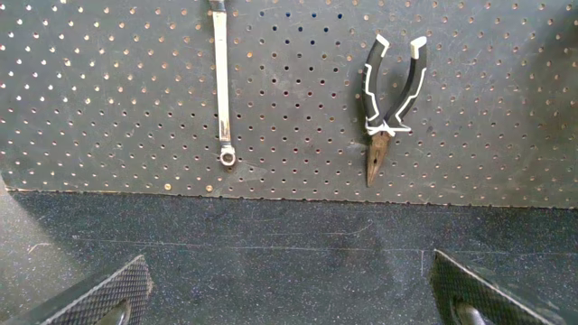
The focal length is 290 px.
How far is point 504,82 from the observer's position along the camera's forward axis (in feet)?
1.012

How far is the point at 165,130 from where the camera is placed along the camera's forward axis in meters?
0.337

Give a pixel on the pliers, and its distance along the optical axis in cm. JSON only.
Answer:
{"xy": [371, 92], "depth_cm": 29.3}

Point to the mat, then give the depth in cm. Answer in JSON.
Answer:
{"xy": [289, 236], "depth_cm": 31.4}

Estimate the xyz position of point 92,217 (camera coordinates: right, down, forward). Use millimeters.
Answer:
(-218, 61, 332)

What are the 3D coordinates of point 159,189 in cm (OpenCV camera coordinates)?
(-15.5, 3.2, 36.6)

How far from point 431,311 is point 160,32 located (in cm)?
36.2

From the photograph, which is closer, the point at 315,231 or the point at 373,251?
the point at 373,251

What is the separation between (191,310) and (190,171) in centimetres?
16.6

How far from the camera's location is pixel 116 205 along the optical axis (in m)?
0.352

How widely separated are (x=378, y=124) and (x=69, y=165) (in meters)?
0.369

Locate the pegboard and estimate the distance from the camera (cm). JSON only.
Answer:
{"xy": [108, 91], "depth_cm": 32.1}

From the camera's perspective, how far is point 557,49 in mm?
295

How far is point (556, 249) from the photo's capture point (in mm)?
303

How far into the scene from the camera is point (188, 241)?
30.5 centimetres

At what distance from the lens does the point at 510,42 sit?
0.294 metres

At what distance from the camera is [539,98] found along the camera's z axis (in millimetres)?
313

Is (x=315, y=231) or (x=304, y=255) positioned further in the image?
(x=315, y=231)

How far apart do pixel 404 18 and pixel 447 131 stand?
0.133 m
